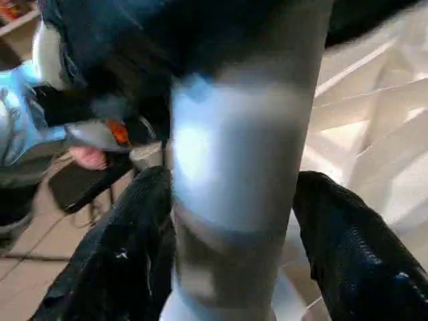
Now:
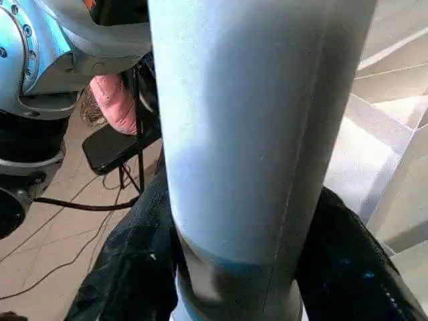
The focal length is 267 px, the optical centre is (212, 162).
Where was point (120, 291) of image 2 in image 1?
on the gripper
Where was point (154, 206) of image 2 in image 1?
on the gripper
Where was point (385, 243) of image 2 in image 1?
hidden
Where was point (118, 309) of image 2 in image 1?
on the gripper
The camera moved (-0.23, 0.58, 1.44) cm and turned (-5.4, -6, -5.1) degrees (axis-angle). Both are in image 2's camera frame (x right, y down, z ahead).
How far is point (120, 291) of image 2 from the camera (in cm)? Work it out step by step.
Match in image 1: it moves with the camera, so can't triangulate
Depth by eye ≈ 5.6 cm
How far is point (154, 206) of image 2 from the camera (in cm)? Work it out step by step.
Match in image 1: it moves with the camera, so can't triangulate
Depth by eye ≈ 7.5 cm
